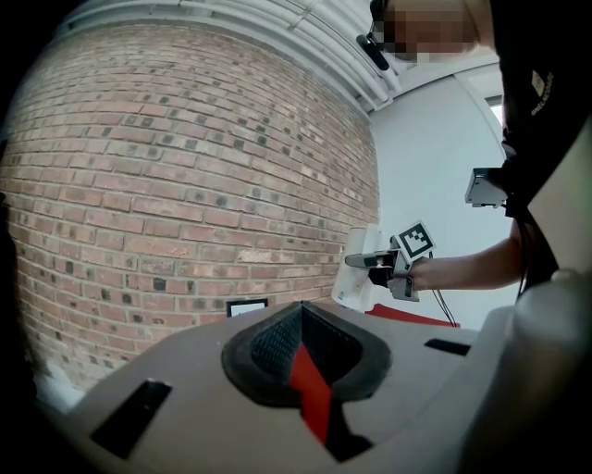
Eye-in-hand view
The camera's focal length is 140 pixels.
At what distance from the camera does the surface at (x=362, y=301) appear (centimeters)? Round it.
32 centimeters
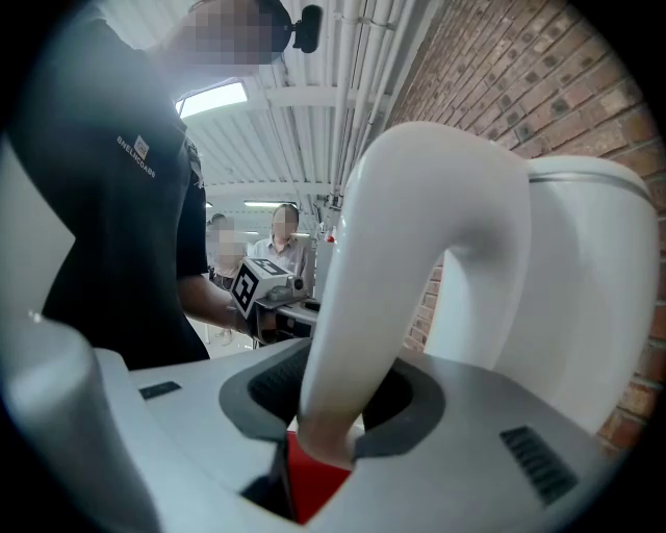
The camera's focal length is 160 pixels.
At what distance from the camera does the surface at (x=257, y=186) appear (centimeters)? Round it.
282 centimeters
